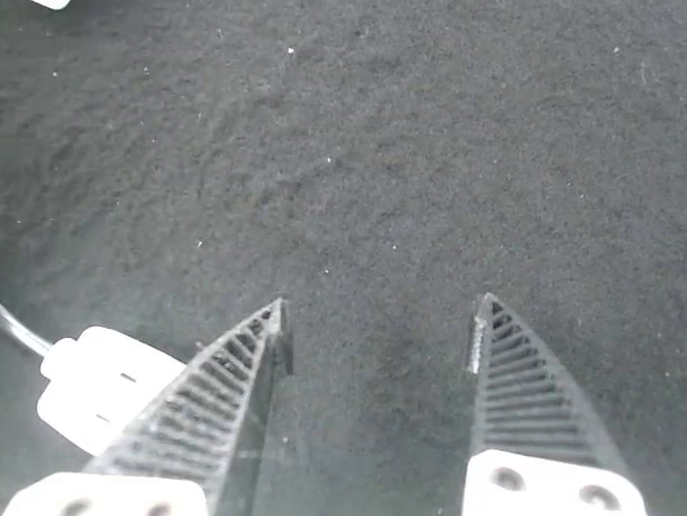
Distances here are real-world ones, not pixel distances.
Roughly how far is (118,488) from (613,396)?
5.67 inches

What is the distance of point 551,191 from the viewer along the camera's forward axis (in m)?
0.179

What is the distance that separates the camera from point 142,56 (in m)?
0.186

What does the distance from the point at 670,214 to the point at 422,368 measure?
101 millimetres

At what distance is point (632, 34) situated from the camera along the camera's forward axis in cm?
19.7

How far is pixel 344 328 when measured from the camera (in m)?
0.163

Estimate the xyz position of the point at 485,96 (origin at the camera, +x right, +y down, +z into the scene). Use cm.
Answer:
(5.2, -5.9, 18.8)

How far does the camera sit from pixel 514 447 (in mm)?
87

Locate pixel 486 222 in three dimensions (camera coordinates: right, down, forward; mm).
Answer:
(48, -12, 175)

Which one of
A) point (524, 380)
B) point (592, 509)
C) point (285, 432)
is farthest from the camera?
point (285, 432)

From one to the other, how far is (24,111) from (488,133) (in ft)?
0.537

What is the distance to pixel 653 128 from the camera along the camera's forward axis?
186 millimetres

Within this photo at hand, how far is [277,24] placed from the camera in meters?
0.192

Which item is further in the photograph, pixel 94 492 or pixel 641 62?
pixel 641 62

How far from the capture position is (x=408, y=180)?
17.8cm

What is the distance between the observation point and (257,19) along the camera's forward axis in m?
0.192

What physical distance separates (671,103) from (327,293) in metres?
0.144

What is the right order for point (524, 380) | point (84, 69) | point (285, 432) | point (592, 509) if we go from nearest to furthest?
point (592, 509), point (524, 380), point (285, 432), point (84, 69)

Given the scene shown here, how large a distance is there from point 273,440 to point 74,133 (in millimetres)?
124

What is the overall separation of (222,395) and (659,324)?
142 mm

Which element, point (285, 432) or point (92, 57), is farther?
point (92, 57)

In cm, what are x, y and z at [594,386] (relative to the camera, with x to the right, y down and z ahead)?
(7.7, 3.9, 16.1)

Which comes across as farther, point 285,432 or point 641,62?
point 641,62
